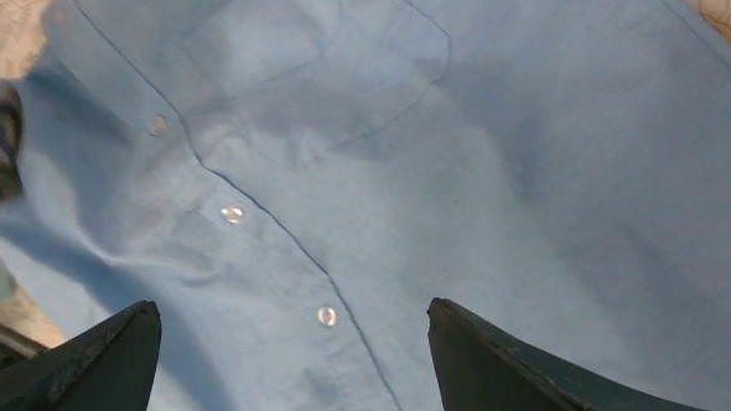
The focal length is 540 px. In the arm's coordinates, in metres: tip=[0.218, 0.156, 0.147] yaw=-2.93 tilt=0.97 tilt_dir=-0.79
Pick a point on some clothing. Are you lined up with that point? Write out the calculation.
Clothing: at (358, 128)
Where the gripper would land if lowered straight down: (469, 256)
Gap right in the picture ≈ -0.052 m
Gap up in the picture ≈ 0.062 m
Picture right, in the arm's axes = (cos(yaw), sin(yaw)) = (cos(-2.93), sin(-2.93)) = (-0.978, -0.210)
Picture up, in the arm's axes = (-sin(yaw), cos(yaw)) = (0.210, -0.978)
Move = gap right × picture right + gap up × picture up = -0.052 × (-0.978, -0.210) + 0.062 × (0.210, -0.978) = (0.064, -0.050) m
Goal = tip + move = (0.218, 0.156) + (0.064, -0.050) = (0.282, 0.106) m
Distance to move = √(0.064² + (-0.050)²) = 0.081 m
Lined up (within 0.02 m)? 0.081 ≥ 0.02, so no
